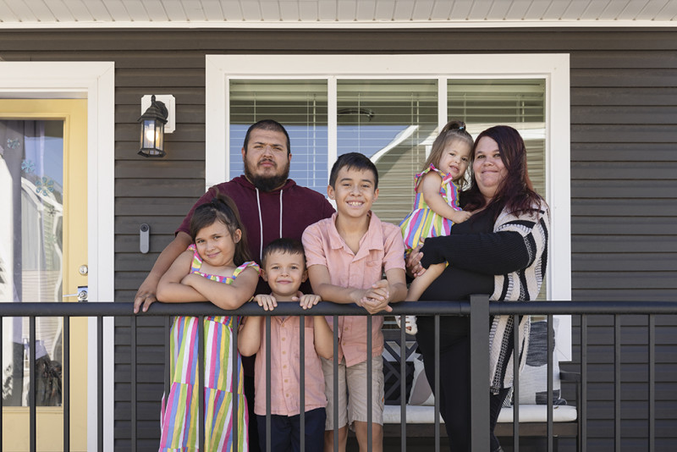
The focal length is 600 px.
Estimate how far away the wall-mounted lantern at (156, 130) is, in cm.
346.1
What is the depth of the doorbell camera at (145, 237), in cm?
355.9
